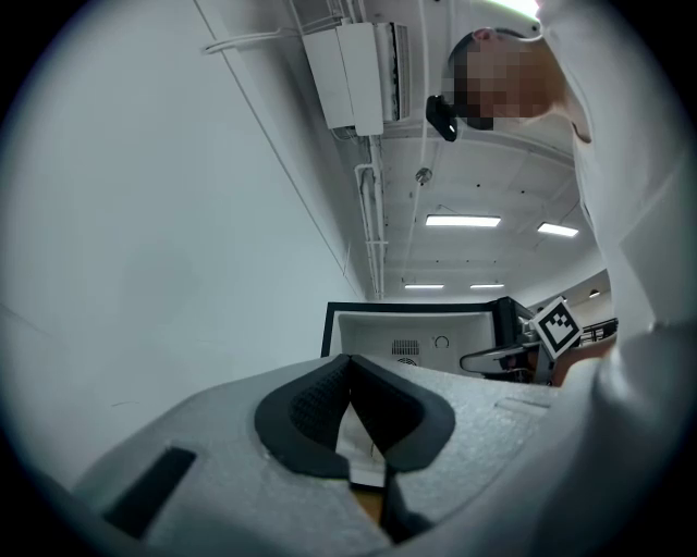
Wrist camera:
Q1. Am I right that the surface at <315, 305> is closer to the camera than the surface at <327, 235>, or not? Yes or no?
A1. yes

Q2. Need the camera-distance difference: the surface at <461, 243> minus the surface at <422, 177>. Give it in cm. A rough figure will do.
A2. about 140 centimetres

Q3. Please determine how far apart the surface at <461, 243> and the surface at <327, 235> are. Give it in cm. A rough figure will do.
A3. about 284 centimetres

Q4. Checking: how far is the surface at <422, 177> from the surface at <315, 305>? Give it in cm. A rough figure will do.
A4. about 173 centimetres

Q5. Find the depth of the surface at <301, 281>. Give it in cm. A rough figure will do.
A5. about 122 centimetres

